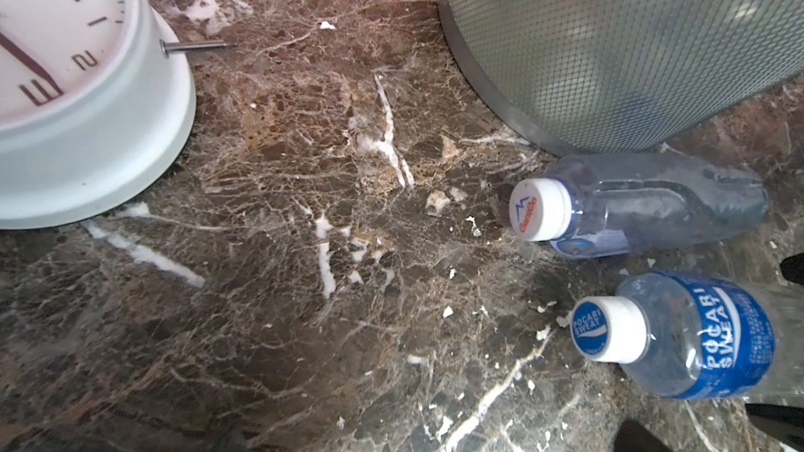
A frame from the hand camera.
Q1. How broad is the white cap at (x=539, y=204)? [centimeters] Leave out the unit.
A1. 3.3

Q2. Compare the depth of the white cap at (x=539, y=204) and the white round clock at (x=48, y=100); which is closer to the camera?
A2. white round clock

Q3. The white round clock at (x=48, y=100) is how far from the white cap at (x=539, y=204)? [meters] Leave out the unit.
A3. 0.200

